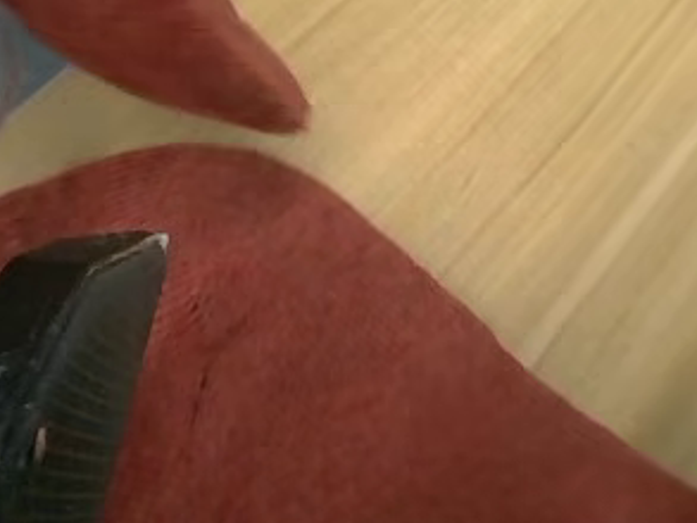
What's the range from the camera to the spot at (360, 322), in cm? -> Approx. 15.7 centimeters
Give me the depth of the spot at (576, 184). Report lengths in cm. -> Approx. 20.0 centimeters
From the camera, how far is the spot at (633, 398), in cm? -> Approx. 17.1 centimeters
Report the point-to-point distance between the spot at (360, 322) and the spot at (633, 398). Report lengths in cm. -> Approx. 5.5 centimeters
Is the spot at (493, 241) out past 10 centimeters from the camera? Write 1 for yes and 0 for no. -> 1
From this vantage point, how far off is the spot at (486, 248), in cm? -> Approx. 19.2 centimeters
